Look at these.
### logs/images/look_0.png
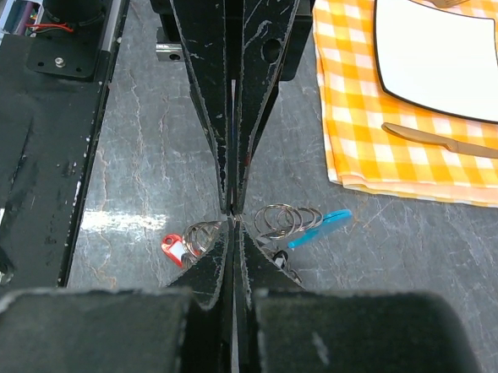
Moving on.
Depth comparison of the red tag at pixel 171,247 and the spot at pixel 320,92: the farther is the spot at pixel 320,92.
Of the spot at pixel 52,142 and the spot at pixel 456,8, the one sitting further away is the spot at pixel 456,8.
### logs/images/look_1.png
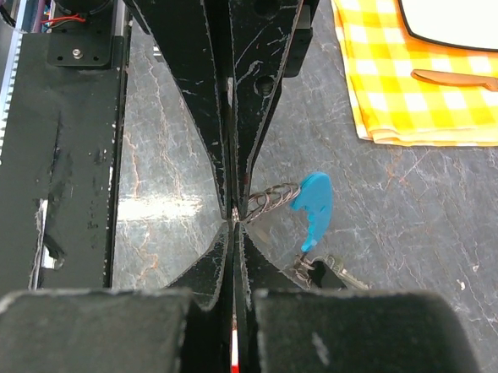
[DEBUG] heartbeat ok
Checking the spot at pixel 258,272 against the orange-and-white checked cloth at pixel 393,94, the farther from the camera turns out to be the orange-and-white checked cloth at pixel 393,94.
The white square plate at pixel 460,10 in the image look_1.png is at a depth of 44.7 centimeters.
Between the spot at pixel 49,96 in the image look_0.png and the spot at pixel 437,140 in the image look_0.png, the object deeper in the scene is the spot at pixel 437,140 in the image look_0.png.
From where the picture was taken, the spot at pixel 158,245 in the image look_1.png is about 32.3 centimeters away.
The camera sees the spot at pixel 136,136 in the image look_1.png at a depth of 35.8 centimeters.
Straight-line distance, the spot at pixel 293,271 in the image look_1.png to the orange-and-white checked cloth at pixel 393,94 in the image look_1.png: 24.4 centimeters.
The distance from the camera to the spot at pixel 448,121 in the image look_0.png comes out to 47.3 centimeters.
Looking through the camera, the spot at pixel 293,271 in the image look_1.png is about 32.6 centimeters away.
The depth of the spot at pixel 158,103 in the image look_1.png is 37.4 centimeters.
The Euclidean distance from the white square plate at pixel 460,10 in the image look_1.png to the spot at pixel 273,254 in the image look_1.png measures 41.5 centimeters.
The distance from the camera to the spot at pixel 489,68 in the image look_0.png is 52.3 centimeters.
